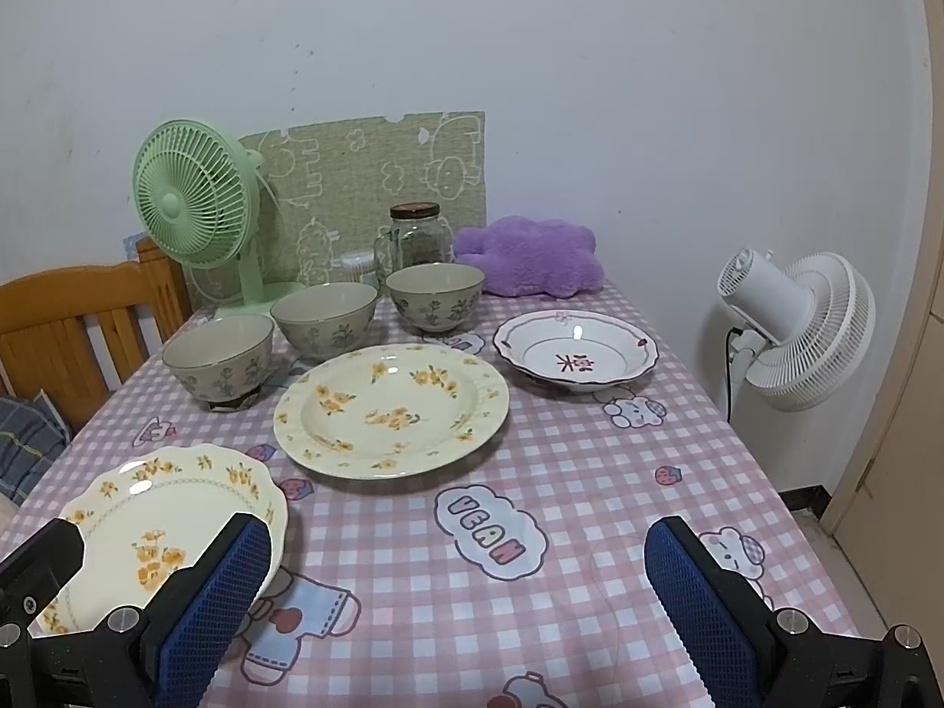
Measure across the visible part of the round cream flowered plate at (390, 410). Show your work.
Physical size: about 20.4 cm
Edges: (273, 428), (509, 395)
Size in pixels = sqrt((509 - 273)^2 + (428 - 395)^2) = 238 px
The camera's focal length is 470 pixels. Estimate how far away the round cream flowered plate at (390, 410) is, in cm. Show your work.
Depth = focal length * physical size / size in pixels = 470 * 20.4 / 238 = 40.3 cm
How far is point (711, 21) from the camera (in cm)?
53.8
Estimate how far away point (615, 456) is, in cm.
37.9
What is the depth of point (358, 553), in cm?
30.4
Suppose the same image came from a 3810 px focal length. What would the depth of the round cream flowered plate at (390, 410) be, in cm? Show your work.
Depth = focal length * physical size / size in pixels = 3810 * 20.4 / 238 = 326.6 cm
